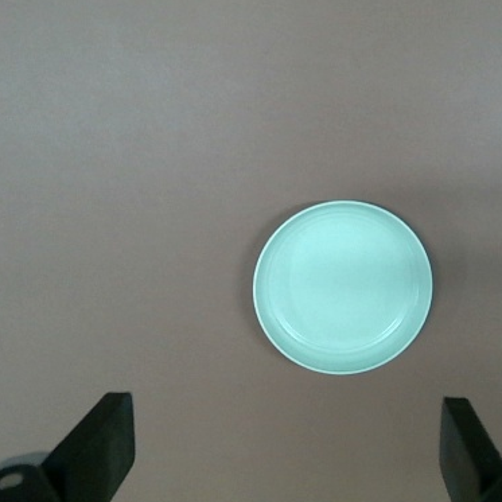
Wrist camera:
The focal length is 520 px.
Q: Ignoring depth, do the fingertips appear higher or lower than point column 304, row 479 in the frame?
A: higher
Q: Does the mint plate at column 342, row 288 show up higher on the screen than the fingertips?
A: yes
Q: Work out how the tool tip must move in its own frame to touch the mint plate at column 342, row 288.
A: right: 3.3 cm, then down: 4.7 cm, then forward: 43.4 cm
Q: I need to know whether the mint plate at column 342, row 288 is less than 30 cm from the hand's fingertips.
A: no
